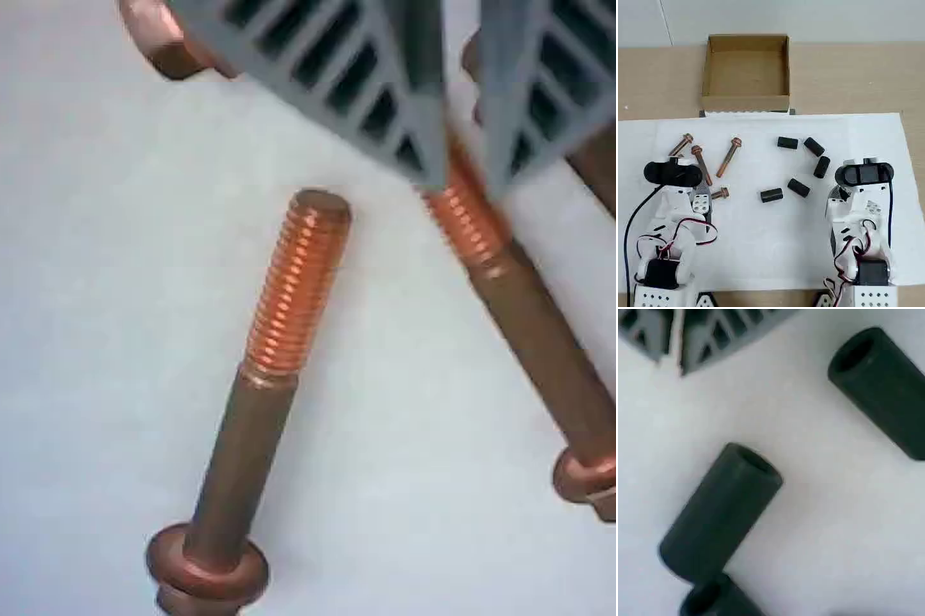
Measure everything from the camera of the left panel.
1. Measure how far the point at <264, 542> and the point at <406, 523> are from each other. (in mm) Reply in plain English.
Just about 38 millimeters.
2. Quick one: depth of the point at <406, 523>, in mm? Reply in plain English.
154 millimeters from the camera.
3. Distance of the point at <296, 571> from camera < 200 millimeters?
yes
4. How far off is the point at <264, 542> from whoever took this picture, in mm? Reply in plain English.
Somewhere near 155 millimeters.
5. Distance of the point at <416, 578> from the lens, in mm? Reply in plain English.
Estimated at 153 millimeters.
